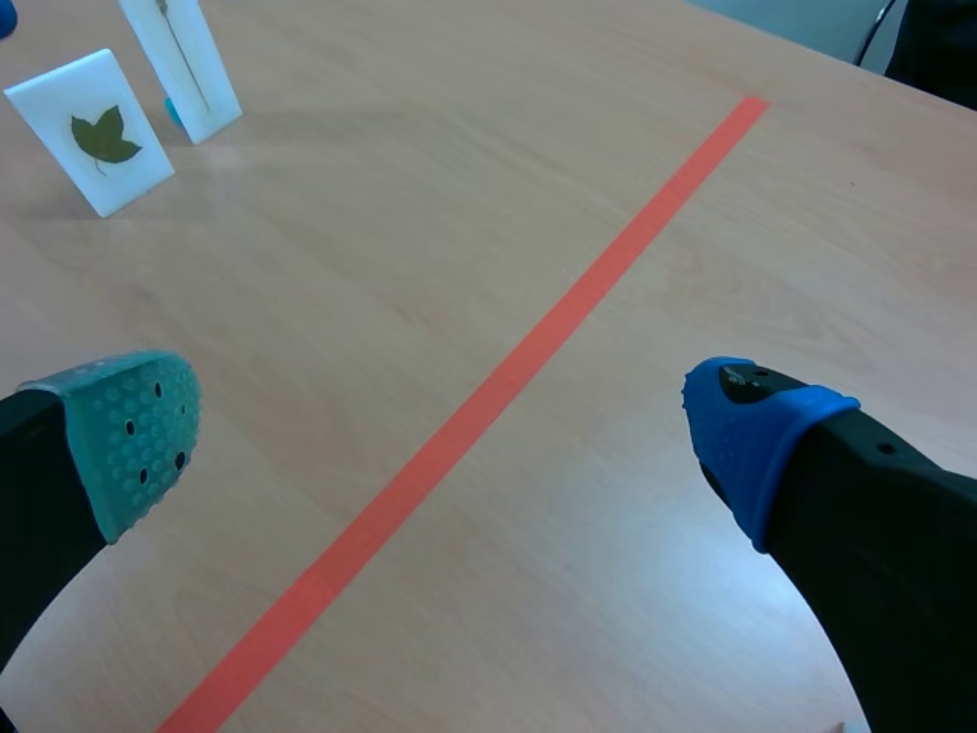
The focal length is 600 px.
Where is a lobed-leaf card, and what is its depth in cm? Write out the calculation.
Position in the image: (103, 136)
Edges: (56, 69), (128, 201)
Span in the image = √((128 − 56)² + (201 − 69)²) = 150 px
Real span ≈ 9.3 cm
Depth = focal length × real span ÷ span in the image = 600 × 9.3 ÷ 150 = 37.2 cm
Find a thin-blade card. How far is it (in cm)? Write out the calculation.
Position in the image: (183, 63)
Edges: (156, 73), (215, 45)
Span in the image = √((215 − 156)² + (73 − 45)²) = 65 px
Real span ≈ 4.4 cm
Depth = focal length × real span ÷ span in the image = 600 × 4.4 ÷ 65 = 40.6 cm
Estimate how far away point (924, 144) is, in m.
0.450
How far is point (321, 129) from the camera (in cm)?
45.4
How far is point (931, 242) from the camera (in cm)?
40.0
